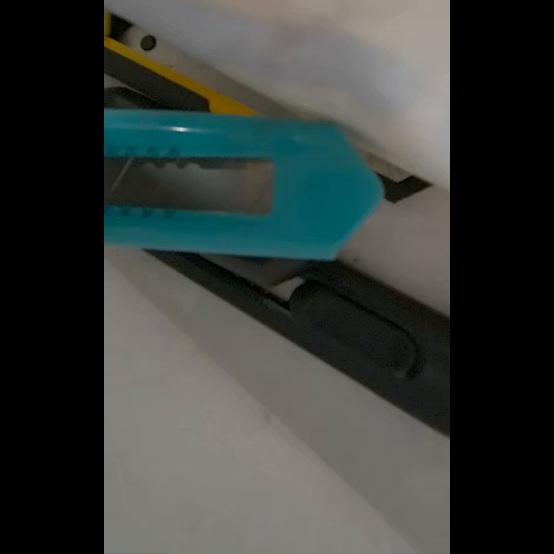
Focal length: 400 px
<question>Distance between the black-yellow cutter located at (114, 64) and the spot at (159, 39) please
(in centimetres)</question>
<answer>1.7 cm</answer>
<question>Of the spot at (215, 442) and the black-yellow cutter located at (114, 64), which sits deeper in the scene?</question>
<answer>the spot at (215, 442)</answer>
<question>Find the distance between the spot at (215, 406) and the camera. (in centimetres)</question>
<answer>14.1 cm</answer>
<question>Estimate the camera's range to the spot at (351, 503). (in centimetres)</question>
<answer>13.7 cm</answer>
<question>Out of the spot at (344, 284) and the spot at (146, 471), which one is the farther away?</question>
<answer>the spot at (146, 471)</answer>
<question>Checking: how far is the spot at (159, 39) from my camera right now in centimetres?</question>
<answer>12.2 cm</answer>
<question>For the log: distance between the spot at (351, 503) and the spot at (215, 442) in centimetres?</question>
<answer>4.0 cm</answer>
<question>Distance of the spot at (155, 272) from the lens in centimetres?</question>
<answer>13.9 cm</answer>
